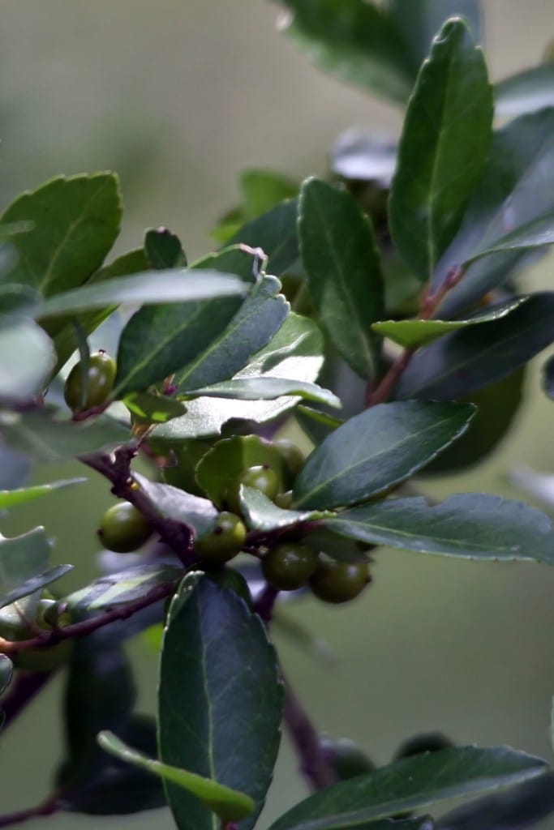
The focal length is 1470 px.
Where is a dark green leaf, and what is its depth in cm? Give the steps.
Position in the image: (442, 148)
Edge pixels: (419, 278), (464, 24)
Size in the image = sqrt((464 - 419)**2 + (278 - 24)**2) = 258 px
True size ~ 3.2 cm
Depth = focal length * true size / size in the image = 1470 * 3.2 / 258 = 18.2 cm
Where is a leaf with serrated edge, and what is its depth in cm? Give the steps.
Position in the image: (377, 452)
Edge pixels: (292, 498), (472, 406)
Size in the image = sqrt((472 - 292)**2 + (498 - 406)**2) = 202 px
True size ~ 2.3 cm
Depth = focal length * true size / size in the image = 1470 * 2.3 / 202 = 16.7 cm
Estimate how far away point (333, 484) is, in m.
0.164
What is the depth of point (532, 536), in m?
0.155
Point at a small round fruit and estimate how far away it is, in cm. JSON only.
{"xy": [93, 382], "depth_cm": 15.3}
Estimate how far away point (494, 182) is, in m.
0.198
